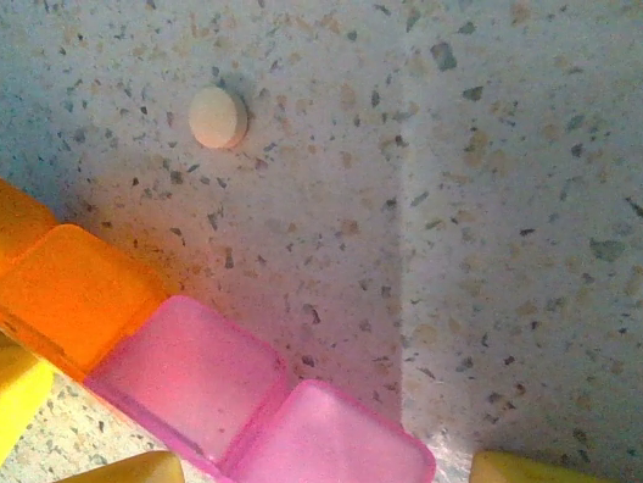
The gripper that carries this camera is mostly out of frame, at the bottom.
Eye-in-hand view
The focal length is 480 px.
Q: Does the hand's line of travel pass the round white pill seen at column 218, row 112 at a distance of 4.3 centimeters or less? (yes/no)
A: No.
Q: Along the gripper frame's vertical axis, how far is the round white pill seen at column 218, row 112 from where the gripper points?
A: Up 2.5 inches.
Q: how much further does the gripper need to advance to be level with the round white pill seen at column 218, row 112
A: ~1.1 inches.
